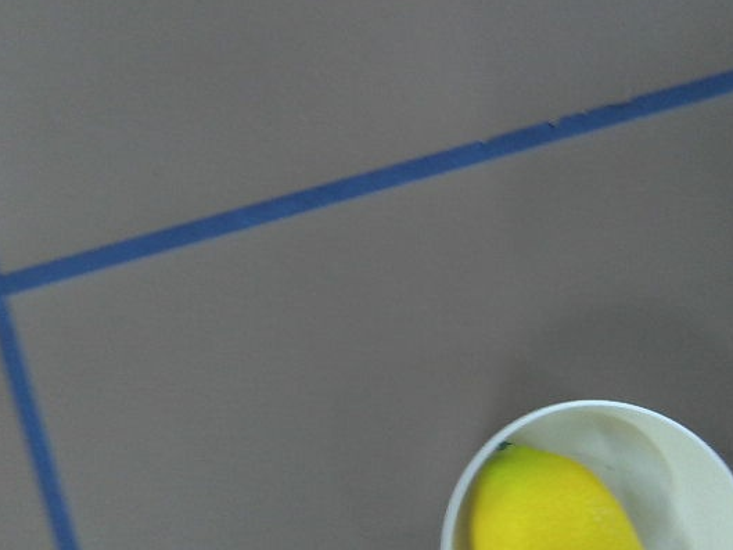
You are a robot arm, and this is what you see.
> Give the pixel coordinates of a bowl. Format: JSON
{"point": [705, 498]}
